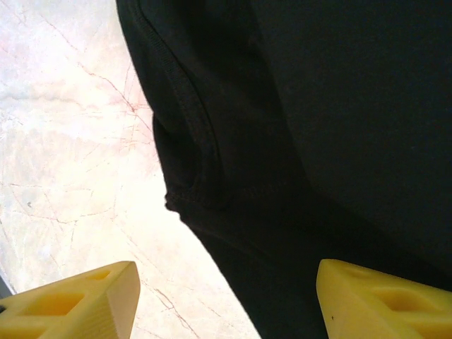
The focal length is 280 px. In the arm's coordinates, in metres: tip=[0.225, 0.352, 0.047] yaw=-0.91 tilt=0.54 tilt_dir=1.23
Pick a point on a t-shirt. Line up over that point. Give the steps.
T-shirt: at (301, 112)
Spot straight below the gripper: (242, 256)
Gap right in the picture: about 0.025 m
Gap up in the picture: about 0.053 m
Picture right, in the arm's axes = (cos(yaw), sin(yaw)) = (cos(-0.91), sin(-0.91)) = (0.614, -0.790)
Picture up, in the arm's axes = (-sin(yaw), cos(yaw)) = (0.790, 0.614)
Move = gap right * picture right + gap up * picture up = 0.025 * (0.614, -0.790) + 0.053 * (0.790, 0.614) = (0.057, 0.013) m
Goal = tip + move = (0.225, 0.352) + (0.057, 0.013) = (0.282, 0.365) m
Distance to move = sqrt(0.057^2 + 0.013^2) = 0.058 m
Lined up before moving (within 0.02 m)? 0.058 >= 0.02, so no
